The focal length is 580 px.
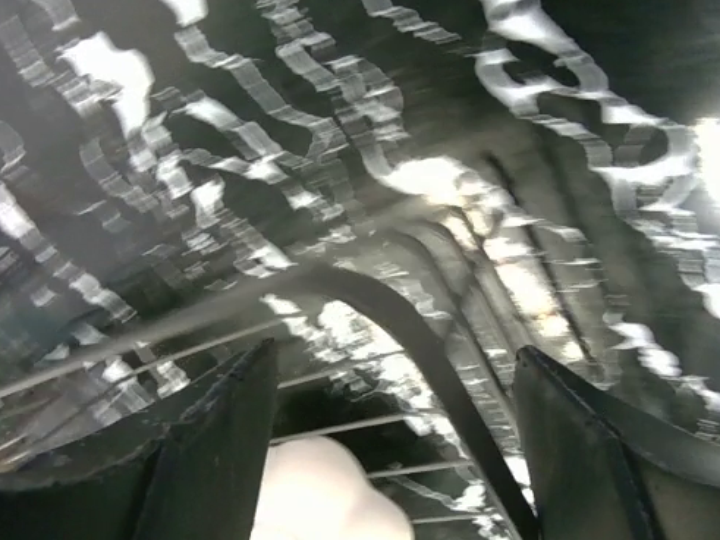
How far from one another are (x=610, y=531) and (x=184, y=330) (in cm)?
27.1

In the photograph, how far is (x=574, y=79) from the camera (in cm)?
17.8

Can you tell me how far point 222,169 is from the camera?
0.825ft

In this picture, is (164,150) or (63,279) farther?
(63,279)

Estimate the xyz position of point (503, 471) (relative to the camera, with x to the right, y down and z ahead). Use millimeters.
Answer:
(69, 97, 271)

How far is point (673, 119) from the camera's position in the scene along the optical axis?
0.171m

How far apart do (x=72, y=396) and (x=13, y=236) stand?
124 millimetres

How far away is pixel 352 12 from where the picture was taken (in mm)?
196

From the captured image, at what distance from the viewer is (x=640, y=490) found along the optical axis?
6.7 cm

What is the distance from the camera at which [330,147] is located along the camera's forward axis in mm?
225

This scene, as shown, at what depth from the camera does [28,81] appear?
27.1 centimetres

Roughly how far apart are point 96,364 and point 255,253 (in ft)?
0.550

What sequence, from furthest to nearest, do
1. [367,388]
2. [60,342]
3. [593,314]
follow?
1. [60,342]
2. [367,388]
3. [593,314]

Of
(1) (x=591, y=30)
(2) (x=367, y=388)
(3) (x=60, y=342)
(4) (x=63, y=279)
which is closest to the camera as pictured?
(1) (x=591, y=30)

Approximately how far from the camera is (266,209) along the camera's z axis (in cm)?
25.3

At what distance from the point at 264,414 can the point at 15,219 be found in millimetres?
259

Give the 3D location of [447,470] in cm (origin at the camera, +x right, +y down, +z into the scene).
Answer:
(4.5, 10.2, 28.9)

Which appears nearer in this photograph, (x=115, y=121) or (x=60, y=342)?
(x=115, y=121)

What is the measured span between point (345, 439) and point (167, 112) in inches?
7.19

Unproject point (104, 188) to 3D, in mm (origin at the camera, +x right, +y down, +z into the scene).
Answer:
(-123, -39, 286)

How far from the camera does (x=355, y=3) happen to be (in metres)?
0.194

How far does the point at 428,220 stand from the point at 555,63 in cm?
7.3

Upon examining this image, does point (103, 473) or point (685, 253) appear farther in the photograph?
point (685, 253)
